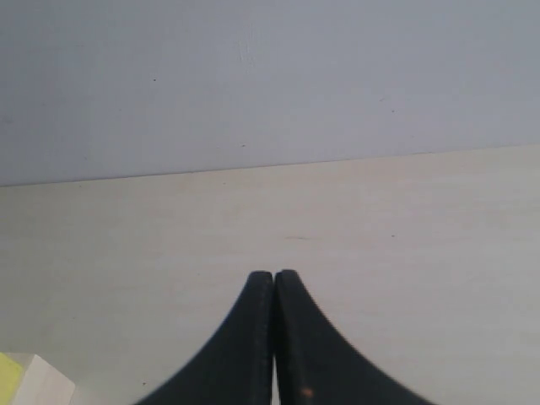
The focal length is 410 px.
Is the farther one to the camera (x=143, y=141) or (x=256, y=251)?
(x=143, y=141)

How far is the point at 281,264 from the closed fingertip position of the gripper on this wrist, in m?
0.40

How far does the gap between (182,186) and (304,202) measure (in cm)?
19.5

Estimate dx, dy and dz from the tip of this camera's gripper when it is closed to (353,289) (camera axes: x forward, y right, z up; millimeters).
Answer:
(351, 94, -84)

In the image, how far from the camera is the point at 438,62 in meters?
0.51

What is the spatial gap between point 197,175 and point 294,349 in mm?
592

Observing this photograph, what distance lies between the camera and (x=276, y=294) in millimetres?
100

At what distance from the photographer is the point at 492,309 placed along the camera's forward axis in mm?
432

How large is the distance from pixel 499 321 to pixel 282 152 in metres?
0.35

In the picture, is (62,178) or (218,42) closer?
(218,42)

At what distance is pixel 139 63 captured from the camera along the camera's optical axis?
1.734ft

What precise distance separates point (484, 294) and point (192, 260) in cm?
34.0

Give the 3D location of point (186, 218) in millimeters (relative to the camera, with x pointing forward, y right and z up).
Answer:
(592, -118, -47)

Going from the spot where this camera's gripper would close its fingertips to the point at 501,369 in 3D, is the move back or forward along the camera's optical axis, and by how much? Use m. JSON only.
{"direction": "forward", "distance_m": 0.270}

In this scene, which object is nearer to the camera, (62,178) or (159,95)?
(159,95)

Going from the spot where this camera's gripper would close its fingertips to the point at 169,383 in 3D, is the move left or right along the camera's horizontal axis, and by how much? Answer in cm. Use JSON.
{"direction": "left", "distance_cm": 1.8}

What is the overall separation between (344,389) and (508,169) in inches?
23.32

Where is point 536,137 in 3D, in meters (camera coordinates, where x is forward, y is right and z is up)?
(0.579, 0.368, 0.067)

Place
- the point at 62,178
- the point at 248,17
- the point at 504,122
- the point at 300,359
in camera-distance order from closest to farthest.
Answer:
the point at 300,359, the point at 248,17, the point at 504,122, the point at 62,178

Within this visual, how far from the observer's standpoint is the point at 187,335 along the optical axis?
0.47 m

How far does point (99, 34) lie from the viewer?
1.650 ft

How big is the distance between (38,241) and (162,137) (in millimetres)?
232

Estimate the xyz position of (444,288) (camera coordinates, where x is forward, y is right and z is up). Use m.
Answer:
(0.457, 0.191, -0.111)

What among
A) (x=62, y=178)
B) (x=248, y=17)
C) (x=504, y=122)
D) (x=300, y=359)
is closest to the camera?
(x=300, y=359)

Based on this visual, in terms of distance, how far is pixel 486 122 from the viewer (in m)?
0.56

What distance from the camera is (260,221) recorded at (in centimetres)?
56.7

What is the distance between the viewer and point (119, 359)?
18.03 inches
